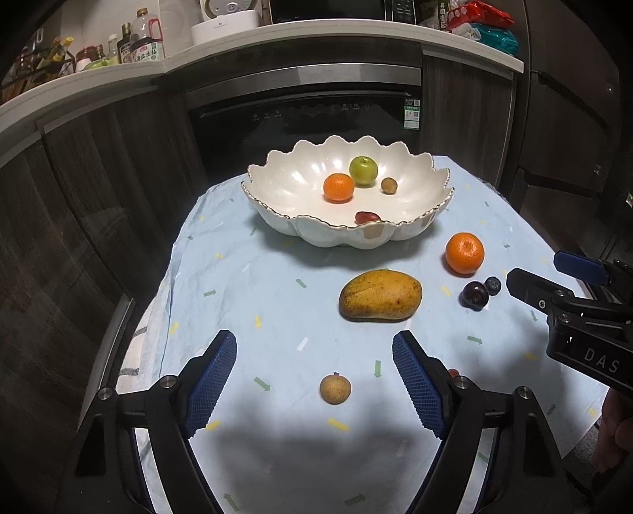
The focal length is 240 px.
Looking through the camera, the point at [233, 252] is about 296 millimeters away.
The camera is separated from the point at [345, 395] by 157 millimeters.
Measured point to point, the point at [345, 395] and the point at [336, 380] are 14 millimeters apart.
The distance from the camera to the point at [239, 165] is 586 millimeters.
Comparing the point at [140, 324] with the point at [294, 454], the object at greater depth is the point at [140, 324].
The distance of the point at [294, 334] from the point at [140, 324] is about 191 millimeters.
From the viewpoint of this photo, the point at [336, 380] is 161 millimeters away.
Along the camera's viewing axis, the point at [294, 334] is 211 millimeters out.
